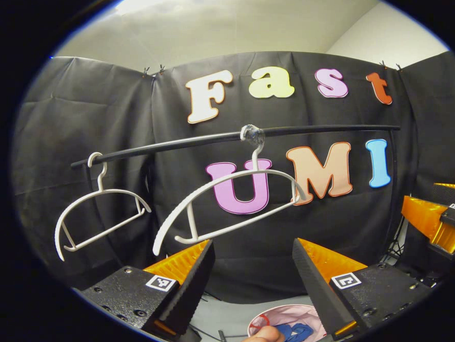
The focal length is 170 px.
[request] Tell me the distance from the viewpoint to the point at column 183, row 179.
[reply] 82.3cm.
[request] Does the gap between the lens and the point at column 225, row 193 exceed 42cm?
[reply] Yes.
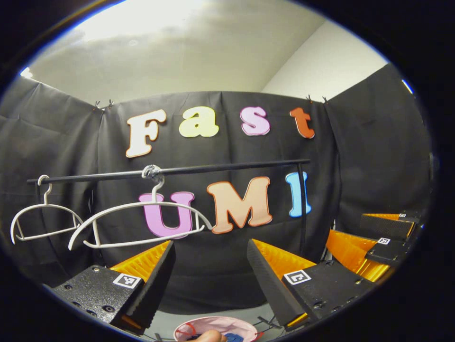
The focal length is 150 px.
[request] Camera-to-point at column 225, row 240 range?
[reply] 69.7cm.
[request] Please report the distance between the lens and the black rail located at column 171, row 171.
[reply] 30.5cm.
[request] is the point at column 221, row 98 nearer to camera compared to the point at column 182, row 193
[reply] No.
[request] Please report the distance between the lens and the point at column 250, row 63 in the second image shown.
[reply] 158.8cm.
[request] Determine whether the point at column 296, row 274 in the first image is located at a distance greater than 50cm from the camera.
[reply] Yes.
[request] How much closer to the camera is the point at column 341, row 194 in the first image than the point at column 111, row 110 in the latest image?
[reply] 18.7cm.
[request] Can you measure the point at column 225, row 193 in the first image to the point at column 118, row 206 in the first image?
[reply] 53.2cm.
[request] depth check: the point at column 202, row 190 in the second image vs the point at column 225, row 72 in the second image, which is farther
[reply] The point at column 225, row 72 in the second image.
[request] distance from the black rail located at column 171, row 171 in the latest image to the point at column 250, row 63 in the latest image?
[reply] 218.7cm.
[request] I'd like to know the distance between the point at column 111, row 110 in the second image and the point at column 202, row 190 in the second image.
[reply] 99.2cm.
